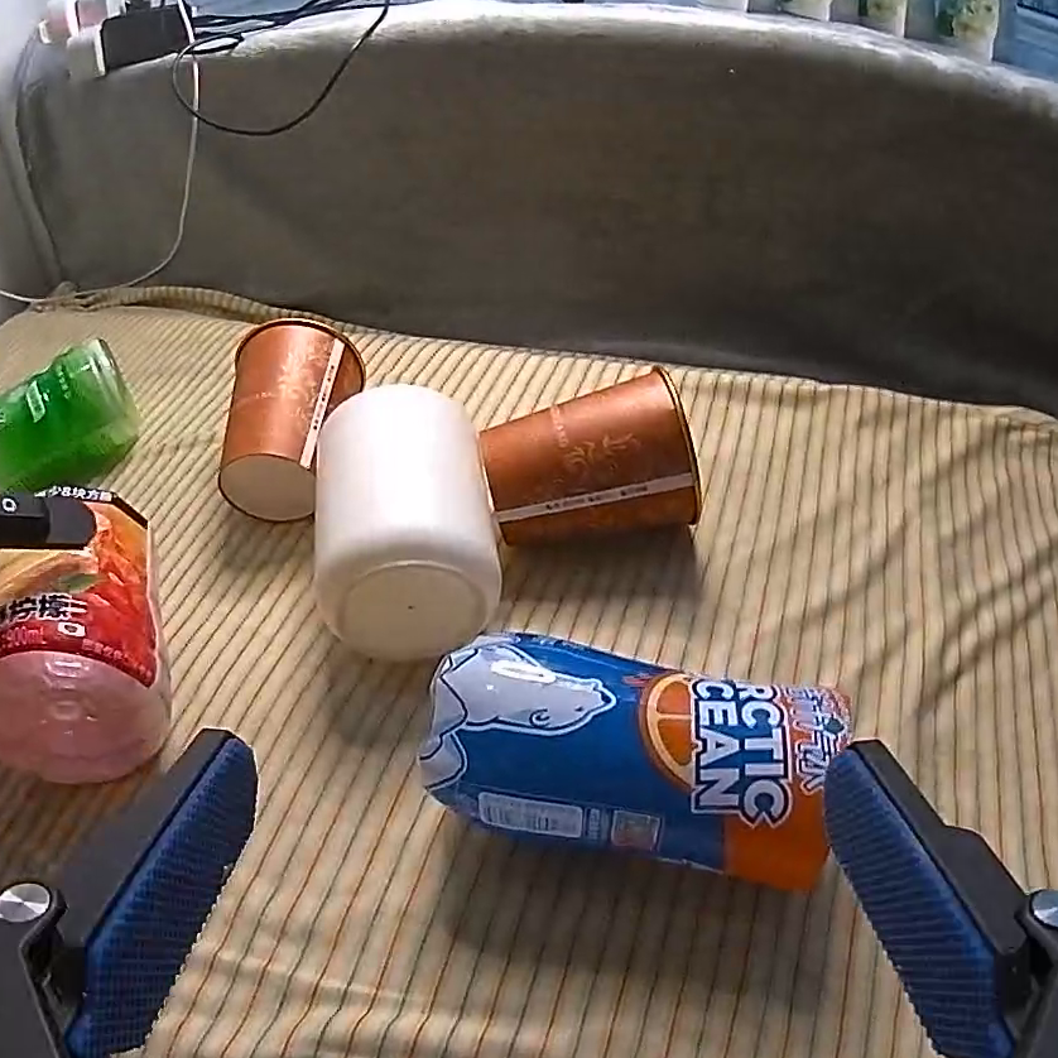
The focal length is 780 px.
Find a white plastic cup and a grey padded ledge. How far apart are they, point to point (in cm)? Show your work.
White plastic cup: at (405, 558), depth ≈ 26.6 cm
Grey padded ledge: at (644, 182), depth ≈ 42.8 cm
Offset across the image ≈ 24.4 cm
Depth offset = 42.8 - 26.6 = 16.2 cm
Distance = √(offset across the image² + depth offset²) = √(24.4² + 16.2²) = 29.3 cm
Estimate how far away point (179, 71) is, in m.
0.443
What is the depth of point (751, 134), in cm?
38.9
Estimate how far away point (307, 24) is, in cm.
42.9
